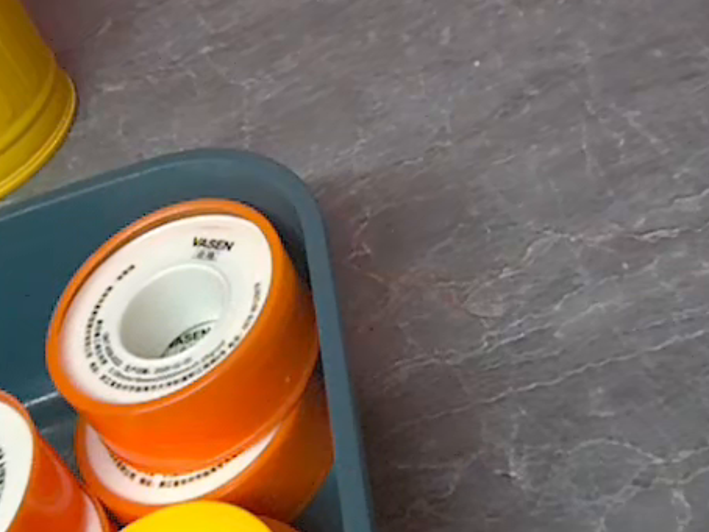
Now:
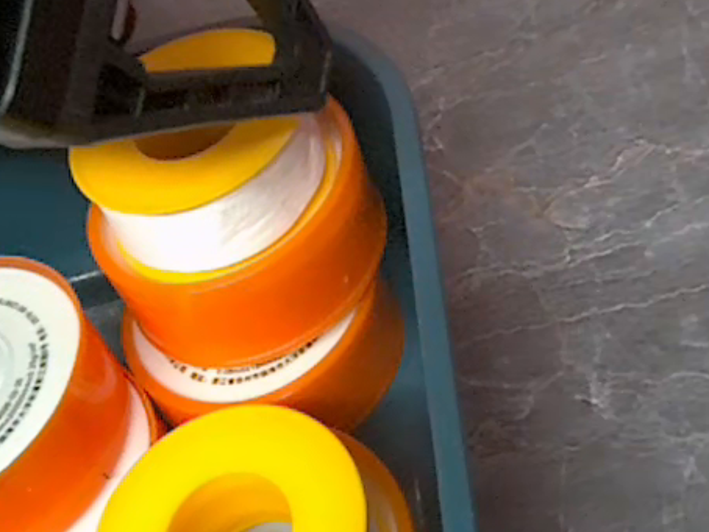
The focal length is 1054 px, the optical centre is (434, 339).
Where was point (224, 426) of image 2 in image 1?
[167, 523]
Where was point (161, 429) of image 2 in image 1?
[112, 531]
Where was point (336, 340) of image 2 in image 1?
[273, 438]
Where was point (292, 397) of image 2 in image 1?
[232, 493]
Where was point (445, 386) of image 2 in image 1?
[353, 470]
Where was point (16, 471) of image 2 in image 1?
out of view
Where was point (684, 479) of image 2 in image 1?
out of view
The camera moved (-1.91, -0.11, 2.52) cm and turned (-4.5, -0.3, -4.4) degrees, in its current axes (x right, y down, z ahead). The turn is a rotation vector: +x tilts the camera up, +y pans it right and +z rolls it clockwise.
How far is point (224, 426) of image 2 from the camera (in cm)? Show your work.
Same point in image 1: (167, 523)
Lens distortion: small, but non-square pixels can throw off triangulation
Depth by eye ≈ 22.4 cm
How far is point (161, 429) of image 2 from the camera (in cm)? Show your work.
Same point in image 1: (112, 531)
Lens distortion: small, but non-square pixels can throw off triangulation
Depth by eye ≈ 26.8 cm
